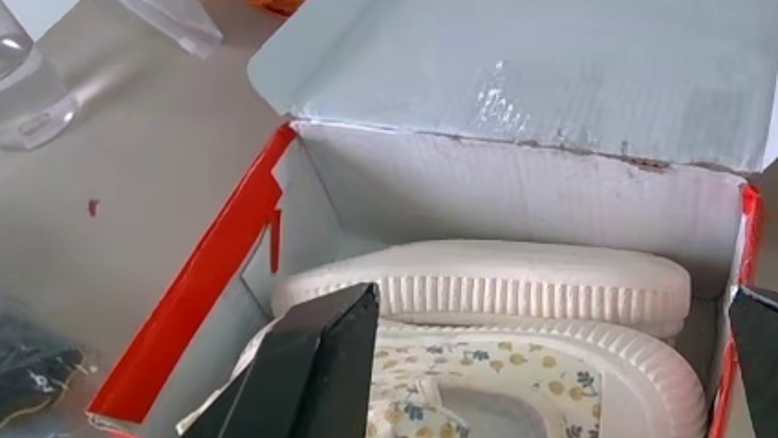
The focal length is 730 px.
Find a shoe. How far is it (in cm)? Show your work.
Pixel: (453, 281)
Endpoints: (300, 273), (690, 296)
Apparent span = sqrt((690 - 300)^2 + (296 - 273)^2) = 391 px
Physical span ≈ 15.2 cm
Distance from the camera = focal length * physical span / apparent span = 730 * 15.2 / 391 = 28.4 cm
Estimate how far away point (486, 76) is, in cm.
29.5
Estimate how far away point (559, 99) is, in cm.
27.9
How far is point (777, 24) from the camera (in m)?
0.288
